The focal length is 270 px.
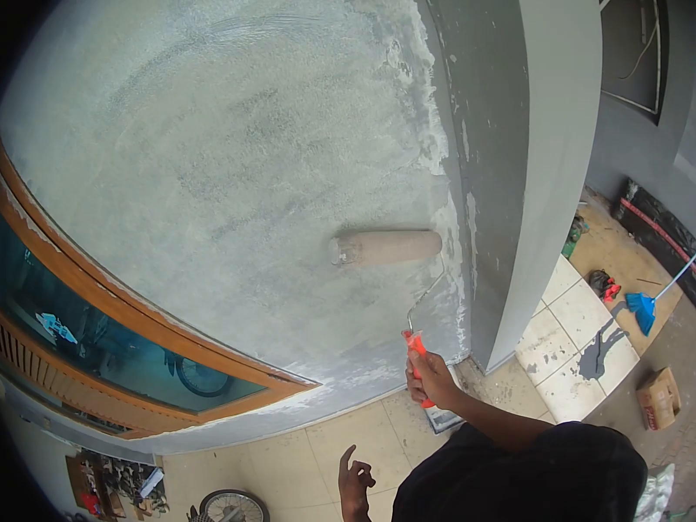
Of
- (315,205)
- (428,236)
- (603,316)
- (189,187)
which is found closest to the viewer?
(189,187)

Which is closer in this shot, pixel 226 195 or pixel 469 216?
pixel 226 195

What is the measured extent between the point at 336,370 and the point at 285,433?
1007 millimetres

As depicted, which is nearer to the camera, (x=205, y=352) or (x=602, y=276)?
(x=205, y=352)

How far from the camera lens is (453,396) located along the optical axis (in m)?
0.404

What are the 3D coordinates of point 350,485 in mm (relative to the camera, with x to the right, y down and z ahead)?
(-13, 451, 399)

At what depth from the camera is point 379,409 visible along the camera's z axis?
1.418m

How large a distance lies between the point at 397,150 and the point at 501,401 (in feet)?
4.844

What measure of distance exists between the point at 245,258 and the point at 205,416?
1.047m

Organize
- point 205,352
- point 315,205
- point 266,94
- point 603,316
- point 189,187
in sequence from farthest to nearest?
1. point 603,316
2. point 205,352
3. point 315,205
4. point 189,187
5. point 266,94

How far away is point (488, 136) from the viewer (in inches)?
12.04

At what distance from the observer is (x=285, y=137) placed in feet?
1.075

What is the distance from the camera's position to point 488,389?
4.086 feet

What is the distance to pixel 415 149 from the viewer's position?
0.394 meters

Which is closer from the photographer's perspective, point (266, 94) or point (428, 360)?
point (266, 94)

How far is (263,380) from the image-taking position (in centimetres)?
81.5

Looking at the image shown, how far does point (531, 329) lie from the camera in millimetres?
1346

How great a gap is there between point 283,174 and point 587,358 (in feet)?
6.069

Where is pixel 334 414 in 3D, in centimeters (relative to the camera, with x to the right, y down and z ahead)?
(-10.6, 94.0, 145.6)

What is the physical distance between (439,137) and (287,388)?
0.964 meters

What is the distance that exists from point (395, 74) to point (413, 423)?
5.248ft

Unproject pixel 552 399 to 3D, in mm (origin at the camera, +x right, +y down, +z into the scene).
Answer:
(1163, 827, 1059)

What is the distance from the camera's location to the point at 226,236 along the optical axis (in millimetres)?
409
